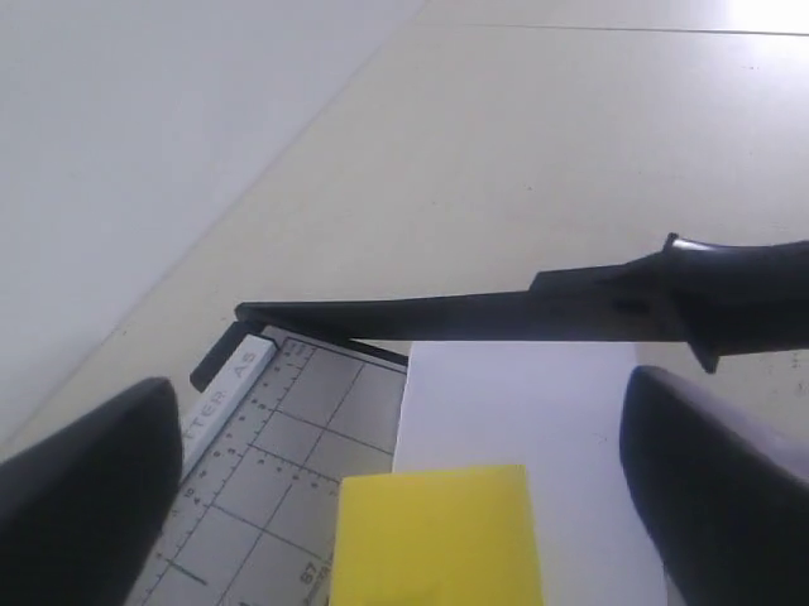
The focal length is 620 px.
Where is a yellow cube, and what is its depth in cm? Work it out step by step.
Location: (436, 537)
Edges: (336, 535), (535, 535)
Apparent span = 535 - 336 = 199 px
Actual span ≈ 6.1 cm
Distance from the camera = focal length · actual span / apparent span = 620 · 6.1 / 199 = 19.0 cm
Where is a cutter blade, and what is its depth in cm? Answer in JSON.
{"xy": [455, 317], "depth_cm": 26.4}
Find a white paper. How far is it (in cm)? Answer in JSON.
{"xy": [518, 418], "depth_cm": 27.4}
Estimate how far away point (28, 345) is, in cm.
38.5
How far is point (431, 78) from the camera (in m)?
0.567
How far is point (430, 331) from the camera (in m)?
0.280
